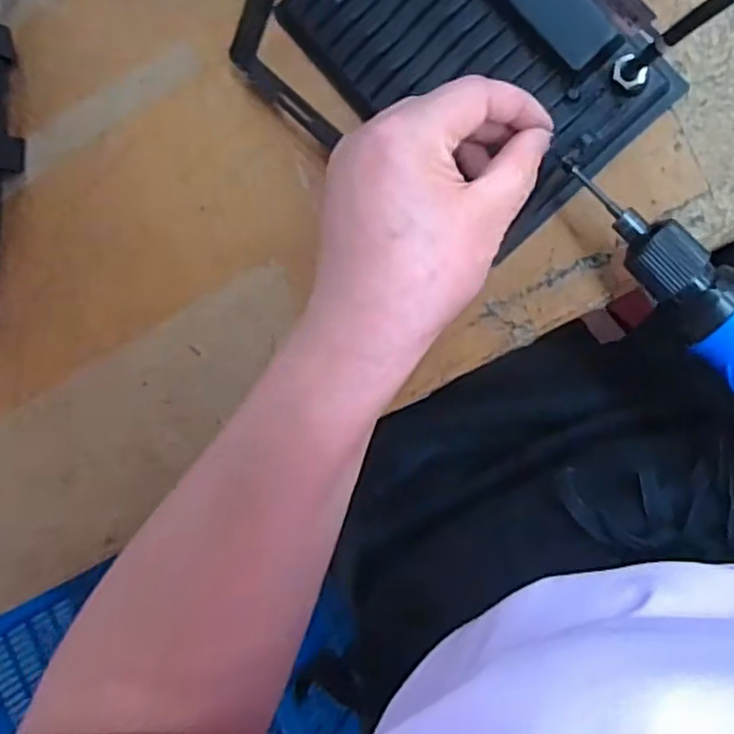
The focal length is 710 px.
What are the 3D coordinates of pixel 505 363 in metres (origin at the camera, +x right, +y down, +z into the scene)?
(0.091, -0.005, 0.442)

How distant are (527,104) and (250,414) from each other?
164 millimetres

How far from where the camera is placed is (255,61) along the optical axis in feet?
1.274

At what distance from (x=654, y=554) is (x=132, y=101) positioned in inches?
14.52

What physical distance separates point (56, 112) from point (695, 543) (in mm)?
420

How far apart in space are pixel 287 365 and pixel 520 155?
0.123m

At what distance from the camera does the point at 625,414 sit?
391mm

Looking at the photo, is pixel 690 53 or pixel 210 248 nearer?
pixel 690 53

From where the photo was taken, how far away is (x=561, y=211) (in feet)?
1.124

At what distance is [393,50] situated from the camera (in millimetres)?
345

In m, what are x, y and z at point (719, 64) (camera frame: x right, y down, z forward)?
(0.171, -0.147, 0.300)

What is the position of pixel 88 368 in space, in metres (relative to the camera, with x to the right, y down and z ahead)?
(-0.149, -0.006, 0.459)

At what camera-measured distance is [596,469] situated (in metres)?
0.352

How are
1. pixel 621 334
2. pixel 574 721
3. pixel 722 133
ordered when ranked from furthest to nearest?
pixel 621 334 → pixel 722 133 → pixel 574 721

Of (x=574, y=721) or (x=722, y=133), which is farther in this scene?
(x=722, y=133)

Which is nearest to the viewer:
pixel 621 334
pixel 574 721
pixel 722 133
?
pixel 574 721

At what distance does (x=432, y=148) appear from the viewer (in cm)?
25.4

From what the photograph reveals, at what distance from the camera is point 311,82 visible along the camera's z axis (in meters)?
0.392

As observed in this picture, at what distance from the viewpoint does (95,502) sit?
0.469m

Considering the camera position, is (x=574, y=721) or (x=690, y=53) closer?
(x=574, y=721)

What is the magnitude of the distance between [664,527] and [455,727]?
0.505 feet

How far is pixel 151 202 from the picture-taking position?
0.428m

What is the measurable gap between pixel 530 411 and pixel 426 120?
0.229m
